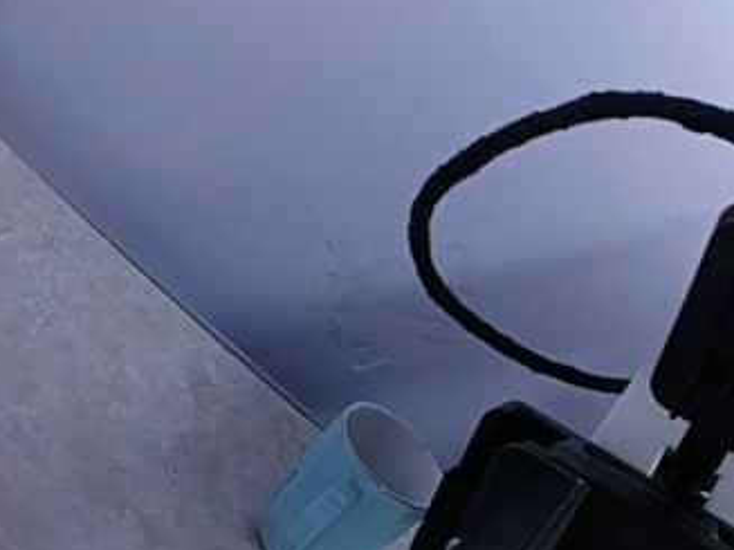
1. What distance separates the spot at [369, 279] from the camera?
71.2 cm
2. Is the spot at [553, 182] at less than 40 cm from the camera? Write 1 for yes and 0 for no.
0
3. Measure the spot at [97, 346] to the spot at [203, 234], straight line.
20.6 cm
